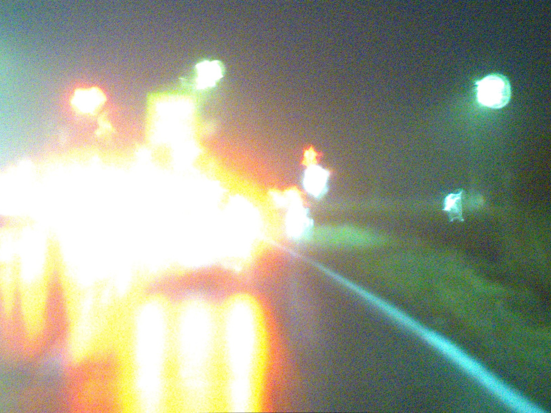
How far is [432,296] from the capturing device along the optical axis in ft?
53.6

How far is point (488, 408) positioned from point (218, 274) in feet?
28.8

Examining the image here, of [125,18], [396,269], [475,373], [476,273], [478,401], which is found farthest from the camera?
[125,18]

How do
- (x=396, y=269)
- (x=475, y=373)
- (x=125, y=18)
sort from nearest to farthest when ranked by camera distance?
(x=475, y=373)
(x=396, y=269)
(x=125, y=18)

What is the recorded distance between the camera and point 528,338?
11688mm

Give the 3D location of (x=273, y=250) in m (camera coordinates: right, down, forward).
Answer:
(-0.02, 0.61, 16.59)

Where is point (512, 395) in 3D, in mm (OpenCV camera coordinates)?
(1695, 1341, 8412)

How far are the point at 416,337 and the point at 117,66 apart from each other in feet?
186

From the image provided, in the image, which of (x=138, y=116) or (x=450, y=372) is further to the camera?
(x=138, y=116)

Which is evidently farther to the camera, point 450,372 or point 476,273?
point 476,273

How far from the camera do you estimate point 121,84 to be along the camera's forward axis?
220 ft

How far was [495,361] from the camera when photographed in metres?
10.0

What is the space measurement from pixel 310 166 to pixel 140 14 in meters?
13.2

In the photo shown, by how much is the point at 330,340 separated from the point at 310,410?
3.47m

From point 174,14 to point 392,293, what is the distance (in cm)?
5189

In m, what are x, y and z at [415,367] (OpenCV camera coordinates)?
(1.14, 1.31, 9.65)

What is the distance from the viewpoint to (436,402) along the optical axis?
8271 millimetres

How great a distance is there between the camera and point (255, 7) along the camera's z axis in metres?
67.4

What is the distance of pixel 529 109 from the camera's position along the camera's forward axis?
2189 cm

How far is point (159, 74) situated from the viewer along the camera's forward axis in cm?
6745

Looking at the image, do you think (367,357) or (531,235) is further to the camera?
(531,235)

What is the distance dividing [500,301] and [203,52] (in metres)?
53.5

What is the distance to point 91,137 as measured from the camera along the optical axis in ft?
220
